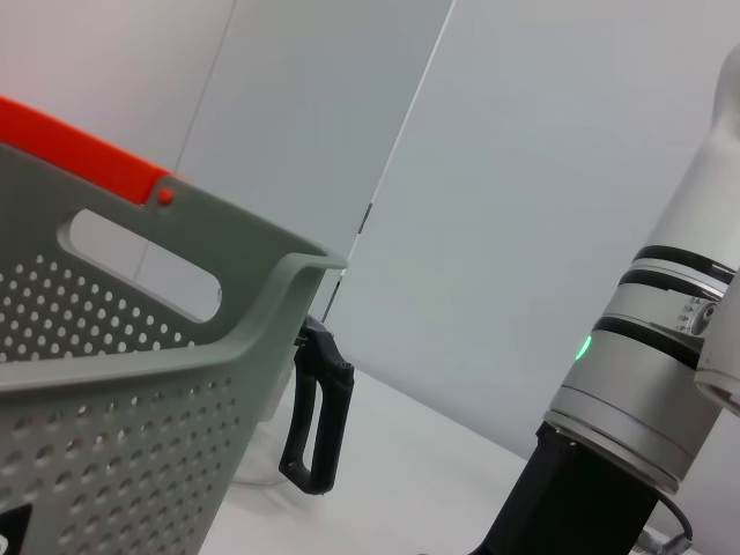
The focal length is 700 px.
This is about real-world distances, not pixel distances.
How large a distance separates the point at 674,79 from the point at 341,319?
47.1cm

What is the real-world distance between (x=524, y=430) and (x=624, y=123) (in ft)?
1.200

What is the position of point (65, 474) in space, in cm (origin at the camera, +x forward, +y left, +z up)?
(19.6, 8.2, -5.3)

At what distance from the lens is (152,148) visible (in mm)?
639

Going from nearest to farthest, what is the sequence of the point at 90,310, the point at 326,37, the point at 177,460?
the point at 177,460
the point at 90,310
the point at 326,37

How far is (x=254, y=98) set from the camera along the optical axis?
69.4 cm

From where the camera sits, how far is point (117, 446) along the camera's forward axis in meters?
0.212

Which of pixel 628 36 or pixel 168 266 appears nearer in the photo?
pixel 168 266

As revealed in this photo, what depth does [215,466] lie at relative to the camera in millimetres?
282

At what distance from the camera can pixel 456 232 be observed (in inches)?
33.44

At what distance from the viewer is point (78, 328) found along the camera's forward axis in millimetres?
378

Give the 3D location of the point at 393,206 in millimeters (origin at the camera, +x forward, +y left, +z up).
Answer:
(876, -39, 94)

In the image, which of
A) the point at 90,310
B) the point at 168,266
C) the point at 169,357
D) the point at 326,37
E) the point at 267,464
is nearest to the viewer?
the point at 169,357

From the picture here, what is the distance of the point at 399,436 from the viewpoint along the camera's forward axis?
704mm

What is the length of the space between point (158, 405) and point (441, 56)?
0.721 meters

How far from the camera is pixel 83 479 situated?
8.06 inches

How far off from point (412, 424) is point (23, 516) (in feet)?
1.954

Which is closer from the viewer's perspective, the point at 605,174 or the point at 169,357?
the point at 169,357

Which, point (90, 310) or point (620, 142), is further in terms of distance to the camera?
point (620, 142)

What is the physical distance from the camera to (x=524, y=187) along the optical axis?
2.694ft

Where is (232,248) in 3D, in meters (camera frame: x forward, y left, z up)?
(0.346, 0.064, 0.017)

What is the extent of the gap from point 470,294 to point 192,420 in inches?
24.70

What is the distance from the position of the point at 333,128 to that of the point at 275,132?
92 millimetres
